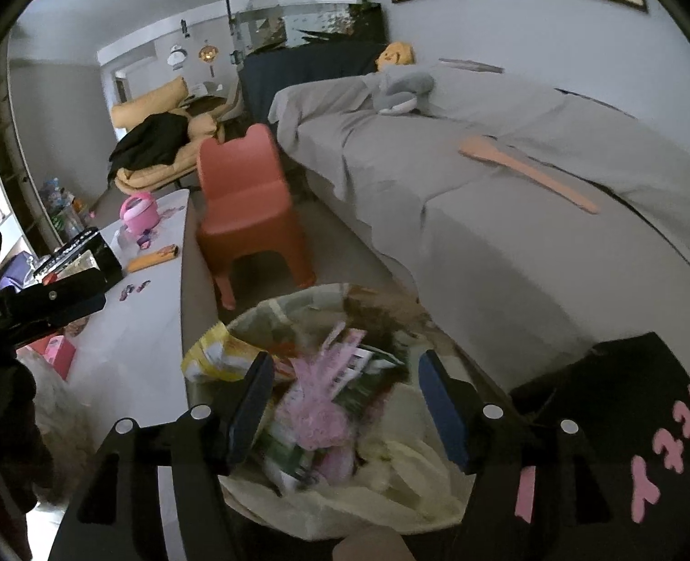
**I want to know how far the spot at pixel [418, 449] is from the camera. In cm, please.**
16.3 centimetres

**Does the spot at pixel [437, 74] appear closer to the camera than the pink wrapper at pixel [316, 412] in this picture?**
Nope

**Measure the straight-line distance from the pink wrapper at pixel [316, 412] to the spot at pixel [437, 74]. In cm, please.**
143.0 centimetres

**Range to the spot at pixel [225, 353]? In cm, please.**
20.0 centimetres

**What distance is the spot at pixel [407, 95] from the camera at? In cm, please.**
104.7 centimetres

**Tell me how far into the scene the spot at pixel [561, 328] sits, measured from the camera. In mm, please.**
338 millimetres

